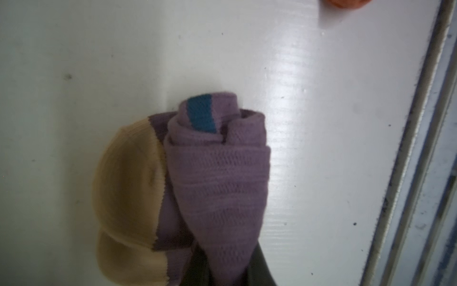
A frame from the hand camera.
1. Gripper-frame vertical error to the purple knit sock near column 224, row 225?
That's 3.3 centimetres up, gripper frame.
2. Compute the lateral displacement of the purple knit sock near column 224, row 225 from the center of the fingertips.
My estimate is 0.1 centimetres to the left.
